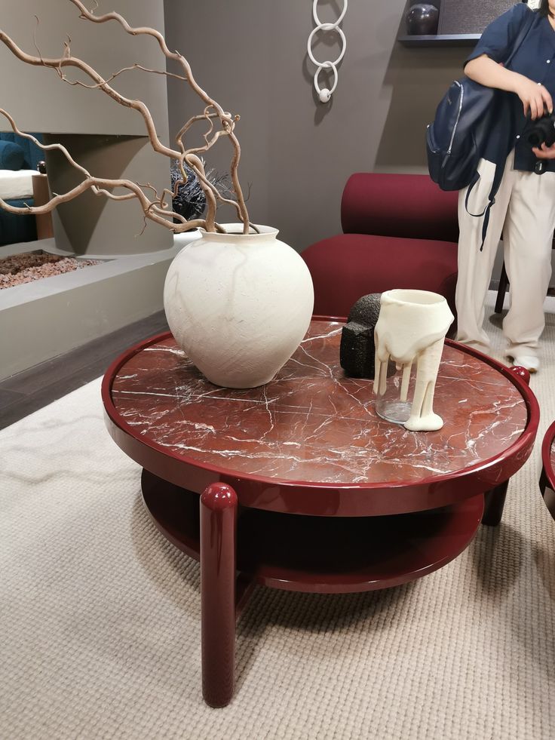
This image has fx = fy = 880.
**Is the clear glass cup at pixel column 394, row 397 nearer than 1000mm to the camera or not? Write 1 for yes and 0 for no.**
0

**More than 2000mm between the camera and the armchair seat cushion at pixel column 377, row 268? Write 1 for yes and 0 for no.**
1

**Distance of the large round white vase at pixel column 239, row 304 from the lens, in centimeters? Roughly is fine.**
179cm

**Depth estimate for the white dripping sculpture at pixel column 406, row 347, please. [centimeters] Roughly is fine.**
170cm

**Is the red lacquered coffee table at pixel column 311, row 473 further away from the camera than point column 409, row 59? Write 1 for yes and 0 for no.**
0

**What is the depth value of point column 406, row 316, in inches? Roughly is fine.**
66in

